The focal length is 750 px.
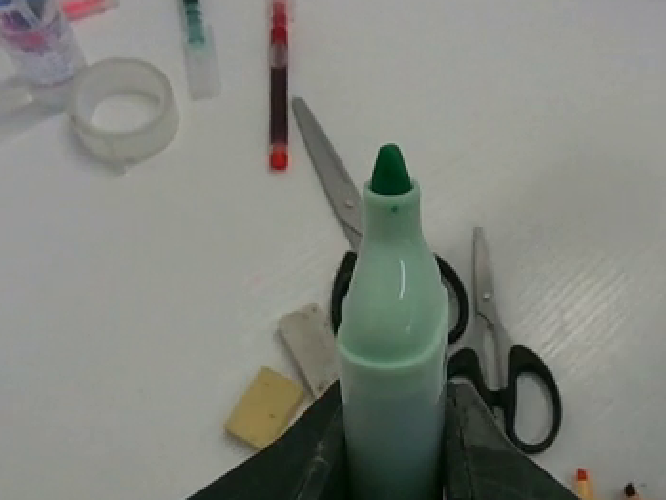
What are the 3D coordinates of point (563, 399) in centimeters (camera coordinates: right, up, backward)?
(10.7, -6.9, -33.2)

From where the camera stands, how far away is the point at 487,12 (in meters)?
0.435

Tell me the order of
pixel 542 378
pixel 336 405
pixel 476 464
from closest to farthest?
1. pixel 476 464
2. pixel 336 405
3. pixel 542 378

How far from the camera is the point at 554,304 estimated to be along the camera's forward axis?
1.161ft

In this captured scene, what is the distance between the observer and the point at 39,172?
38.8 cm

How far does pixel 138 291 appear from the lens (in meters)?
0.359

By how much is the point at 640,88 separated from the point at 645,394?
0.180m

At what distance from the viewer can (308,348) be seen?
33.5cm

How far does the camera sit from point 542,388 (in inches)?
13.16

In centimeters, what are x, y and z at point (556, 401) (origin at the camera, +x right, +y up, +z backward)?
(10.2, -6.9, -32.8)

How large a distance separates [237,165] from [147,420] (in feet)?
0.440

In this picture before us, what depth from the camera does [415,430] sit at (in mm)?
108

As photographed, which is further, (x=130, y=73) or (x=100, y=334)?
(x=130, y=73)

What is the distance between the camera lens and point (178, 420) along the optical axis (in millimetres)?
332

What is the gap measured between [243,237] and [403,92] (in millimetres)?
120

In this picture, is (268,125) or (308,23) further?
(308,23)

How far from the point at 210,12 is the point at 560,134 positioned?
0.203 m

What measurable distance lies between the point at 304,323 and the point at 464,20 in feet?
0.681

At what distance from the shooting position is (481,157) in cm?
39.1

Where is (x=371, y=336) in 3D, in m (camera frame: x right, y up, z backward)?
(0.005, -0.012, -0.100)

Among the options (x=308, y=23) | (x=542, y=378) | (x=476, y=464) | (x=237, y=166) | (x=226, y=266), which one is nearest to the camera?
(x=476, y=464)

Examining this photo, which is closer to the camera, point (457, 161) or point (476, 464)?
point (476, 464)

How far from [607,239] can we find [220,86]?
0.217 metres
